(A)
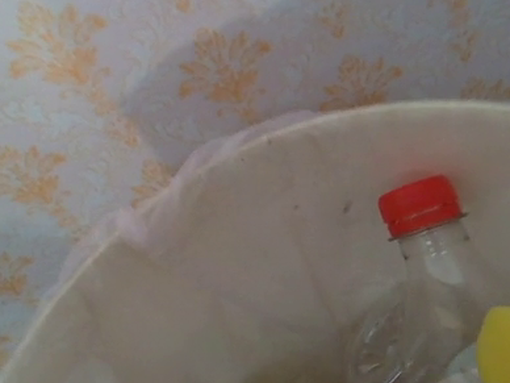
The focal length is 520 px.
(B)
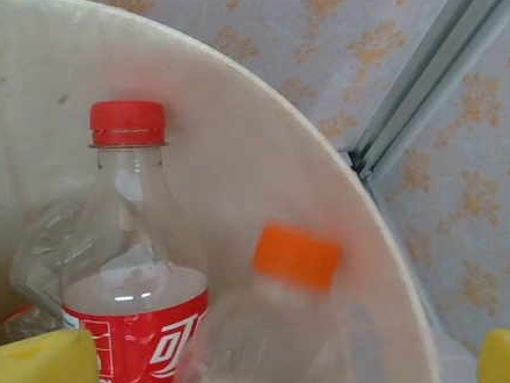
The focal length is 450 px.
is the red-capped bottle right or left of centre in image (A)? right
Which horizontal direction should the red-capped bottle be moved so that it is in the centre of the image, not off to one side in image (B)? right
